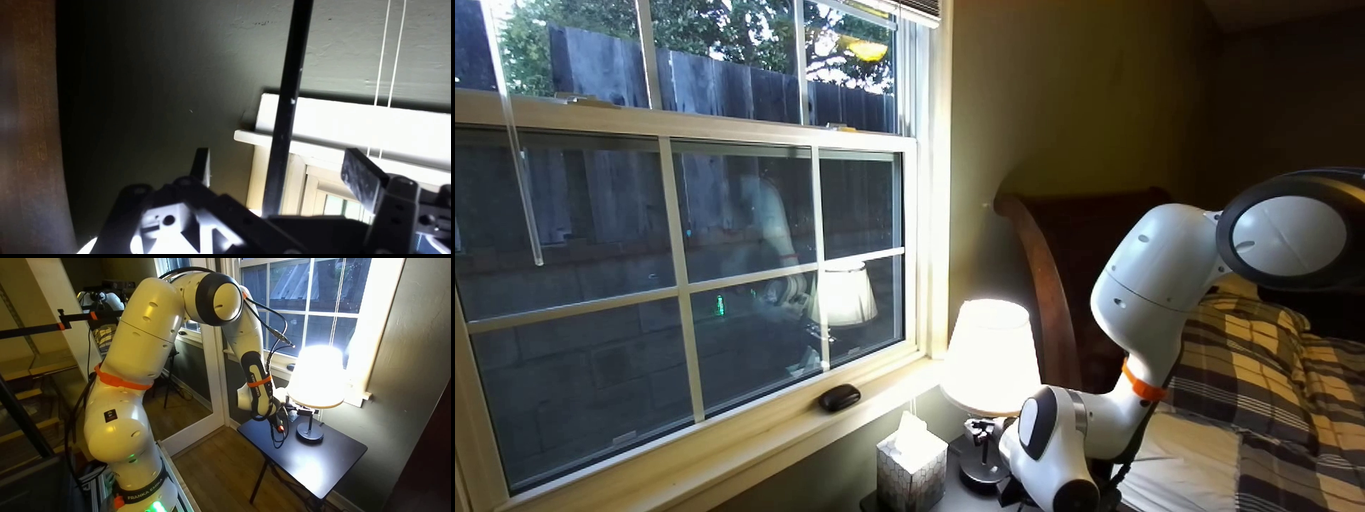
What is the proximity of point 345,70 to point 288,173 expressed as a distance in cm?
18.0

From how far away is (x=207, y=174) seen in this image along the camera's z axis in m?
0.150

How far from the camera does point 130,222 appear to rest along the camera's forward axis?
90 mm

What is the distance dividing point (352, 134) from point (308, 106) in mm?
69

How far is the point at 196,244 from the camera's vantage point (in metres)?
0.104

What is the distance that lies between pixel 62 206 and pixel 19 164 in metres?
0.093

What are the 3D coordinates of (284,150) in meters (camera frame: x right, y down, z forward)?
(0.034, 0.014, 0.153)

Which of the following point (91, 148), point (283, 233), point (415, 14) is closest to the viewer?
point (283, 233)

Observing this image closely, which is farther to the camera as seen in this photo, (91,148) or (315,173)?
(91,148)

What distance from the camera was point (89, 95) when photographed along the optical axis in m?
0.673

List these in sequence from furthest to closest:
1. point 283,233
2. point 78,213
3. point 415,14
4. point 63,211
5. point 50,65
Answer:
1. point 78,213
2. point 63,211
3. point 50,65
4. point 415,14
5. point 283,233

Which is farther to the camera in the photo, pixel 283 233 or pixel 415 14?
pixel 415 14

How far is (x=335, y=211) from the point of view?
41.4 centimetres

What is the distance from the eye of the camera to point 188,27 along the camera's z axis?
482 mm

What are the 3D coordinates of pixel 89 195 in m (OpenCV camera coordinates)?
(-0.395, 0.195, 0.740)

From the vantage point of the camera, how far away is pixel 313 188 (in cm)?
42.5

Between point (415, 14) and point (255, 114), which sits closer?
point (415, 14)

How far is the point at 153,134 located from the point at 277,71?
31.1cm

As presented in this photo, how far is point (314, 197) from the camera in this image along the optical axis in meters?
0.427

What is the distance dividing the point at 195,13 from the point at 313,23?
0.213 metres

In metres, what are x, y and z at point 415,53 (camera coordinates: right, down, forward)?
(0.224, -0.089, 0.309)

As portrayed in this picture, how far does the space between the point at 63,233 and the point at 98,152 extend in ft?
1.050

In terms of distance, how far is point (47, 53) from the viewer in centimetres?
33.2
